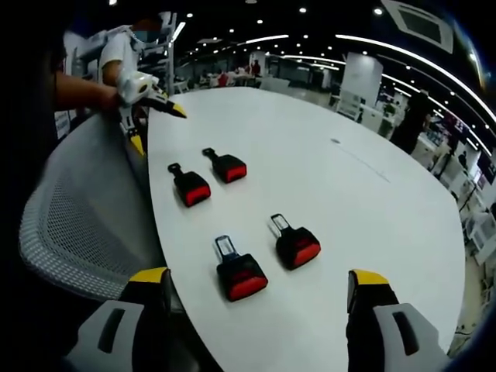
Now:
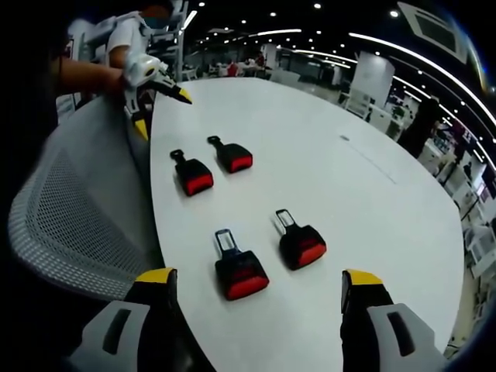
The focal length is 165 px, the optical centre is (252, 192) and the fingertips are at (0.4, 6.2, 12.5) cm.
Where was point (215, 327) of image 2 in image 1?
[219, 327]
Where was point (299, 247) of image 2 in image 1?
[294, 248]
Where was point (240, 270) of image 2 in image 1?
[240, 273]
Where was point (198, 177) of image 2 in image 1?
[196, 188]
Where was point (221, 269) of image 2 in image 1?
[222, 272]
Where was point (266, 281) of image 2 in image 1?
[265, 281]
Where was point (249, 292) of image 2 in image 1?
[250, 292]
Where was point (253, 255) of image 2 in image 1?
[251, 257]
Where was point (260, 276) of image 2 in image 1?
[258, 276]
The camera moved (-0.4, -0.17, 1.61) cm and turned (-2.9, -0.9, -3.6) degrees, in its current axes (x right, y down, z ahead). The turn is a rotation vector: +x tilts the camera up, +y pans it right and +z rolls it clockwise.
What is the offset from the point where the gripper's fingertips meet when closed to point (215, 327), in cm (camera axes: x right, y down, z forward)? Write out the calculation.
Same point in image 1: (219, 327)
Lens distortion: significant, but it mostly cancels in the depth
Corrected for the turn = (219, 327) rotated by (2.9, 0.9, 3.6) degrees = (215, 311)
Disparity in y = 311 - 327 = -16 px
Pixels from centre = 311 - 192 = 119 px
Depth = (focal length · move down - pixels from centre · move ahead) / disparity = (165 · (-0.17) - 119 · 1.61) / (-16) = (-28.05 - 191.59) / (-16) = -219.64 / (-16) = 13.7 cm
Right of the camera ≈ -4.3 cm
Down from the camera ≈ 15.3 cm
From the fingertips = (right, down, depth) - fingertips = (-4.3, 15.3, 13.7) - (0.4, 6.2, 12.5) = (-4.7, 9.1, 1.2) cm
Between the fingers? no
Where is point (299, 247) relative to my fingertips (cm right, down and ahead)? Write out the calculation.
Same point in image 1: (294, 248)
Lens distortion: small
Corrected for the turn = (294, 248) rotated by (2.9, 0.9, 3.6) degrees = (293, 242)
Disparity in x = 293 - 299 = -6 px, too small to triangulate
Depth ≈ 18.1 cm
Right of the camera ≈ 5.5 cm
Down from the camera ≈ 6.5 cm
From the fingertips = (right, down, depth) - fingertips = (5.5, 6.5, 18.1) - (0.4, 6.2, 12.5) = (5.1, 0.3, 5.6) cm
Between the fingers? no
